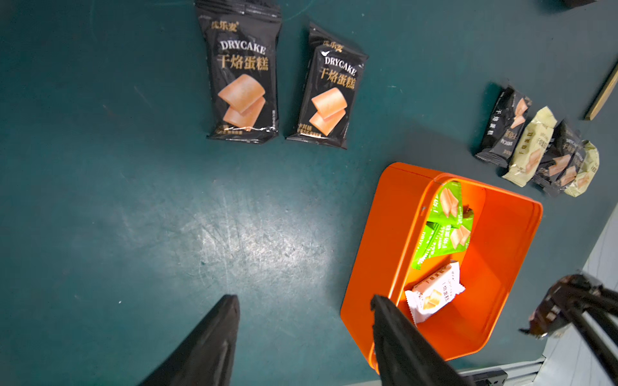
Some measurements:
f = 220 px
What vertical offset, in the gripper frame, lies between the orange storage box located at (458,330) and the gripper's approach axis? Give it in cm.
Answer: down by 19.0 centimeters
What vertical offset, in the gripper frame, lies between the black cookie packet located at (507,119) and the gripper's approach axis? Give it in cm.
Answer: up by 4.3 centimeters
remaining end effector advance to the black cookie packet located at (507,119)? Give it in cm.
Answer: 18.4 centimeters
Would the hand remain short of the orange storage box following a 7.2 centimeters forward move along its axis? Answer yes or no.
Answer: yes
